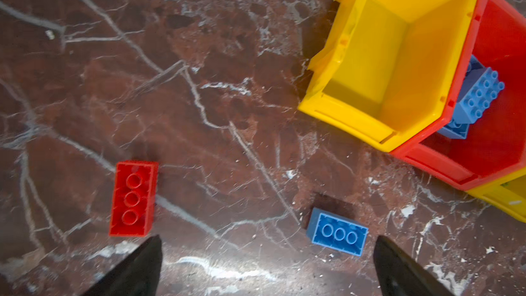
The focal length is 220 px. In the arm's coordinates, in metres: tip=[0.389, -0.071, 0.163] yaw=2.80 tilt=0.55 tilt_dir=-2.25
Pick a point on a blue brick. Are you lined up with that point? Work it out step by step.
Blue brick: at (336, 236)
Where the gripper would land: (238, 183)
Gap right in the image: about 0.110 m
Gap up in the image: about -0.058 m
Image right, in the arm's axes = (cos(yaw), sin(yaw)) = (cos(2.80), sin(2.80)) = (-0.942, 0.335)
Image up, in the arm's axes = (-sin(yaw), cos(yaw)) = (-0.335, -0.942)
Move = gap right * image right + gap up * image up = 0.110 * (-0.942, 0.335) + (-0.058) * (-0.335, -0.942) = (-0.084, 0.091) m
Goal = tip + move = (0.389, -0.071) + (-0.084, 0.091) = (0.305, 0.020) m
Distance to move = sqrt((-0.084)^2 + 0.091^2) = 0.124 m
Lined up (within 0.02 m)? 0.124 >= 0.02, so no
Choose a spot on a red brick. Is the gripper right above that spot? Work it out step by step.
Red brick: at (133, 198)
Where the gripper would land: (238, 183)
Gap right in the image: about -0.101 m
Gap up in the image: about -0.006 m
Image right, in the arm's axes = (cos(yaw), sin(yaw)) = (cos(2.80), sin(2.80)) = (-0.942, 0.335)
Image up, in the arm's axes = (-sin(yaw), cos(yaw)) = (-0.335, -0.942)
Move = gap right * image right + gap up * image up = -0.101 * (-0.942, 0.335) + (-0.006) * (-0.335, -0.942) = (0.097, -0.028) m
Goal = tip + move = (0.389, -0.071) + (0.097, -0.028) = (0.486, -0.099) m
Distance to move = sqrt(0.097^2 + (-0.028)^2) = 0.101 m
Lined up (within 0.02 m)? 0.101 >= 0.02, so no
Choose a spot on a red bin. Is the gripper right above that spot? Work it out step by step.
Red bin: at (508, 35)
Where the gripper would land: (238, 183)
Gap right in the image: about 0.308 m
Gap up in the image: about 0.157 m
Image right, in the arm's axes = (cos(yaw), sin(yaw)) = (cos(2.80), sin(2.80)) = (-0.942, 0.335)
Image up, in the arm's axes = (-sin(yaw), cos(yaw)) = (-0.335, -0.942)
Move = gap right * image right + gap up * image up = 0.308 * (-0.942, 0.335) + 0.157 * (-0.335, -0.942) = (-0.343, -0.045) m
Goal = tip + move = (0.389, -0.071) + (-0.343, -0.045) = (0.046, -0.116) m
Distance to move = sqrt((-0.343)^2 + (-0.045)^2) = 0.346 m
Lined up (within 0.02 m)? 0.346 >= 0.02, so no
